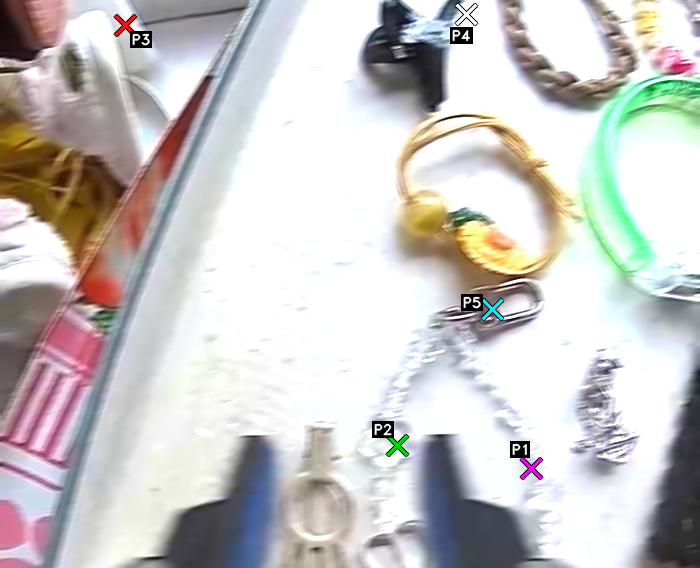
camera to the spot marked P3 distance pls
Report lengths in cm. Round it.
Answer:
71 cm
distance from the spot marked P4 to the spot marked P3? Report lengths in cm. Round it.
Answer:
64 cm
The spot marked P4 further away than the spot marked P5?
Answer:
yes
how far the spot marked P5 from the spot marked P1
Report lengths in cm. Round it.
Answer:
5 cm
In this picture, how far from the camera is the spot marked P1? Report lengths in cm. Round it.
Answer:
17 cm
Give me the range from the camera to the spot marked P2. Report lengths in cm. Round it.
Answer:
17 cm
